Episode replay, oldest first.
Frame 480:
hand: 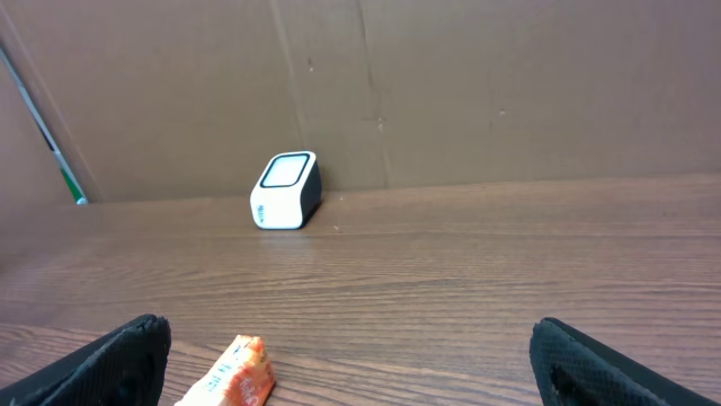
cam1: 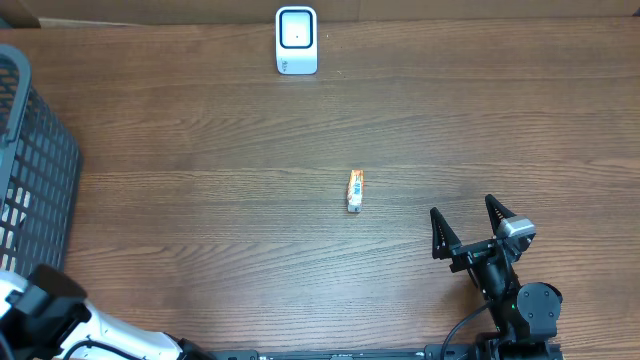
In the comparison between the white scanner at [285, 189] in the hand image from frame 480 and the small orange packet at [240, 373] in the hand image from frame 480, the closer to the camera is the small orange packet.
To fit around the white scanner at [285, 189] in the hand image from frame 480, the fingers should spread 4.5in.
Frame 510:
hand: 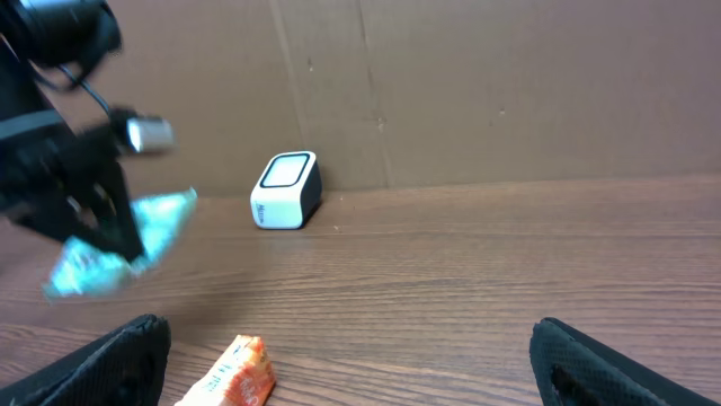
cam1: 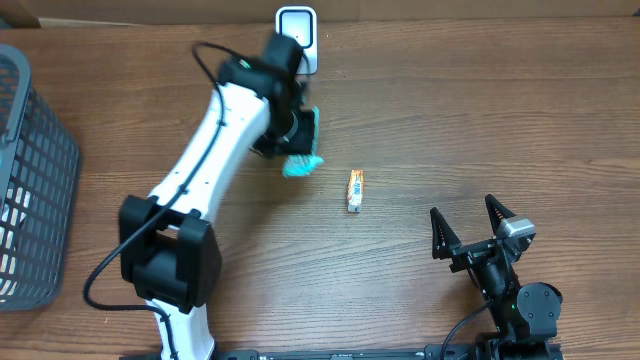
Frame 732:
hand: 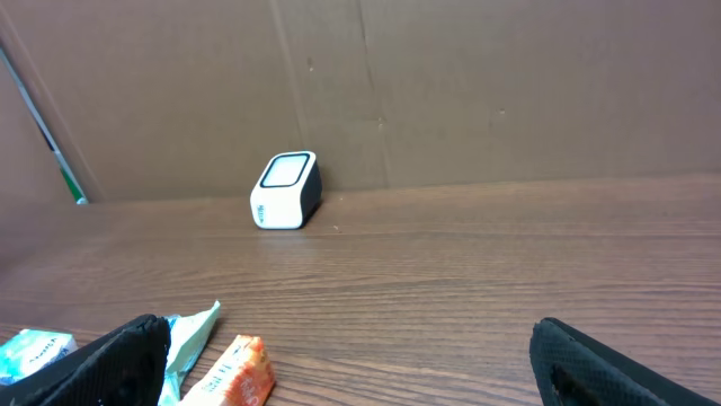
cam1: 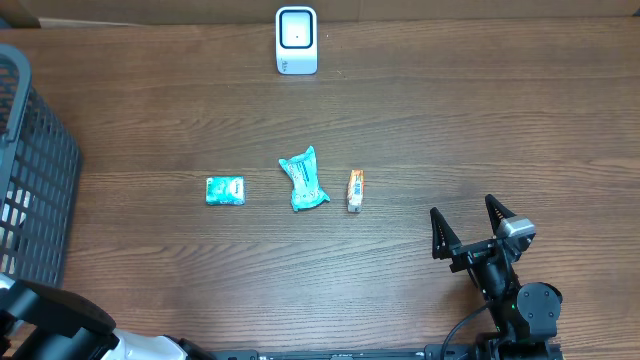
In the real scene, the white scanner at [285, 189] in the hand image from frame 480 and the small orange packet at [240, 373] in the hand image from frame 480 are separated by 12.9in, point to point.
